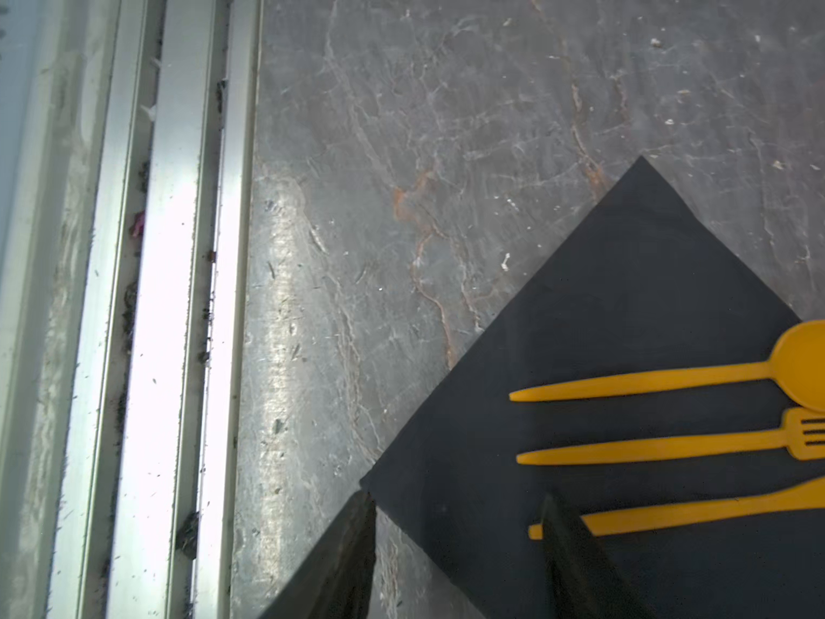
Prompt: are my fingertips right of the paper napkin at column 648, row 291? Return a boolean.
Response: false

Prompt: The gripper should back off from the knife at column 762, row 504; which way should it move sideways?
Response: left

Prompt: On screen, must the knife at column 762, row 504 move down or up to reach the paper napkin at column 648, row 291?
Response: up

